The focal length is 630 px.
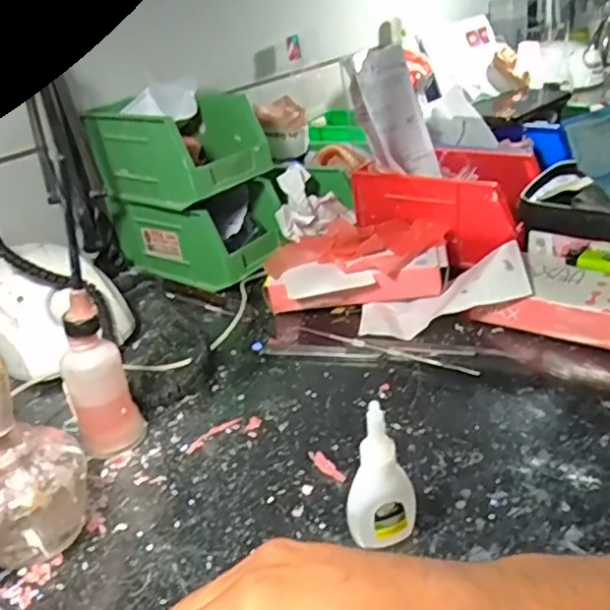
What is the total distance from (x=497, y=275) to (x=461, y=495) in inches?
8.02

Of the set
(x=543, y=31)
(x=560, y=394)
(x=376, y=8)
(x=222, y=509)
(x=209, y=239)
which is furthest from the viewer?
(x=543, y=31)

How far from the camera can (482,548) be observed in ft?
1.051

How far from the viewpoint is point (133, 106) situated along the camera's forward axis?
2.186 ft

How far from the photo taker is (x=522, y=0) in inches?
48.61

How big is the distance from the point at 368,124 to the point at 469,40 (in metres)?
0.651

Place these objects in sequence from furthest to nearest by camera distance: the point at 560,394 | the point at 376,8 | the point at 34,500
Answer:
1. the point at 376,8
2. the point at 560,394
3. the point at 34,500

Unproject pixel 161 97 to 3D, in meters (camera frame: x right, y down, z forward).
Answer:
(-0.149, -0.216, 0.652)

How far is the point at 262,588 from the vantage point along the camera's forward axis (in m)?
0.196

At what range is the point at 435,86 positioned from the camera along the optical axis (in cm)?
100.8

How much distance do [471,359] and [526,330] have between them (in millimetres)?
59

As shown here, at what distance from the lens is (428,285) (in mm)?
537

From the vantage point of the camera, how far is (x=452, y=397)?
1.420ft

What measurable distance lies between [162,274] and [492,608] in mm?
522

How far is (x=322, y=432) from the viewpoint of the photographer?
1.367ft

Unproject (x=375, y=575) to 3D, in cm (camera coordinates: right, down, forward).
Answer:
(2.3, 8.9, 20.6)

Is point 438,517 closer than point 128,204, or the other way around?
point 438,517

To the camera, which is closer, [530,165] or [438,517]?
[438,517]

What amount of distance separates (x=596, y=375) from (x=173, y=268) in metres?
0.408

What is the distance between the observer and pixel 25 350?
493 millimetres

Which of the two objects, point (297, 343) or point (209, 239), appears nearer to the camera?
point (297, 343)

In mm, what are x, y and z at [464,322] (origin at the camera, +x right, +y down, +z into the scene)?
(131, 14, 514)

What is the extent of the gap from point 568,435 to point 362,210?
1.074 feet
